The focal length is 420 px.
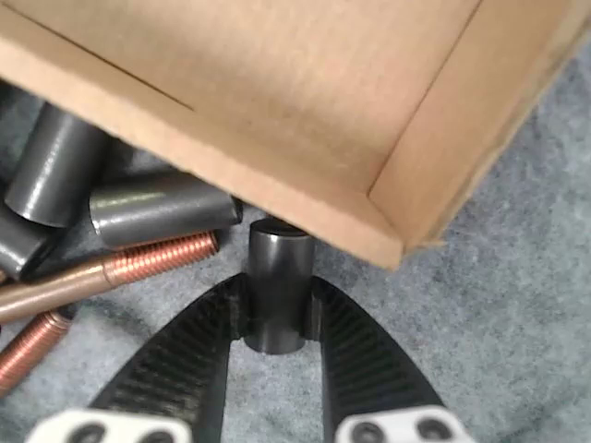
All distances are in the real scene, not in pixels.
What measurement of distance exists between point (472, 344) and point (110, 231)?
112 millimetres

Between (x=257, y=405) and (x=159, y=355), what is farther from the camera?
(x=257, y=405)

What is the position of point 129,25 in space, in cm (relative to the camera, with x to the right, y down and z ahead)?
(-4.4, -4.9, 10.4)

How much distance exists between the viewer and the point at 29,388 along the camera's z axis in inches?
4.93

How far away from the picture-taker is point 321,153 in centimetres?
11.3

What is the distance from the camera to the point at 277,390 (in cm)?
13.2

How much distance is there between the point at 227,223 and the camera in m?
0.106

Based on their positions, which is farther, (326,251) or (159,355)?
(326,251)

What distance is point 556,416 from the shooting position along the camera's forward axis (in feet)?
0.456

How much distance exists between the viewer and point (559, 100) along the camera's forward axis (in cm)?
11.7

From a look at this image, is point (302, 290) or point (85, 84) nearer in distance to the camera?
point (85, 84)

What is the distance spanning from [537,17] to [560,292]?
0.292ft

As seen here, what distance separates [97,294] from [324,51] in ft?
0.309

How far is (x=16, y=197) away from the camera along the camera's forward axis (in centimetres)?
9.6

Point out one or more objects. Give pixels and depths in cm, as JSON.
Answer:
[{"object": "dark sleeve", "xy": [278, 254], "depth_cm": 10.6}]

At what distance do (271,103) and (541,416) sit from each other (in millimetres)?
135

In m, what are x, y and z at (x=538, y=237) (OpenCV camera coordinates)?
(0.071, 0.005, 0.126)

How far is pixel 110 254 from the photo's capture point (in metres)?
0.111
